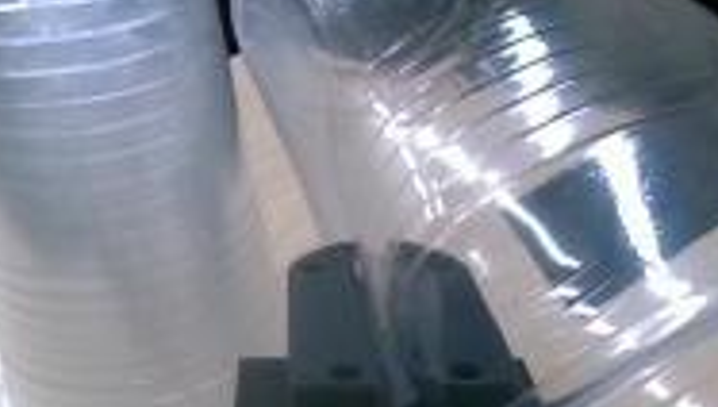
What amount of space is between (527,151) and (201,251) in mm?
81

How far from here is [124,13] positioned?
138 mm

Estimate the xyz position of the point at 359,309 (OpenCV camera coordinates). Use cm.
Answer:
(0.0, 1.2, 9.2)

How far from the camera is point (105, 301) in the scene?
0.149 m

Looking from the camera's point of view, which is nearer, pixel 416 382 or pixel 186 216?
pixel 416 382

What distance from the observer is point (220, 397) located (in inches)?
6.41

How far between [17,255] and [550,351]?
0.105m

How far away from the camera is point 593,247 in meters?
0.083

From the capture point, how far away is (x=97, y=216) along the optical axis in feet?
0.474

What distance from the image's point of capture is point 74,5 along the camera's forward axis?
13.4cm

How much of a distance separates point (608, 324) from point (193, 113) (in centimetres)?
9.3

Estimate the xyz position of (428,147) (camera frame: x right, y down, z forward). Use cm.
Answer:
(0.8, -0.6, 10.1)

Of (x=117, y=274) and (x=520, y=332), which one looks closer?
(x=520, y=332)

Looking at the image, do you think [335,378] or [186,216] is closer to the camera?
[335,378]

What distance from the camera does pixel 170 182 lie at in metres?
0.149

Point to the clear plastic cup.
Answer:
(631,243)

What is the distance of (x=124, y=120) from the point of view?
5.56 inches

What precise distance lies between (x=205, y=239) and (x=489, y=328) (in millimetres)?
83
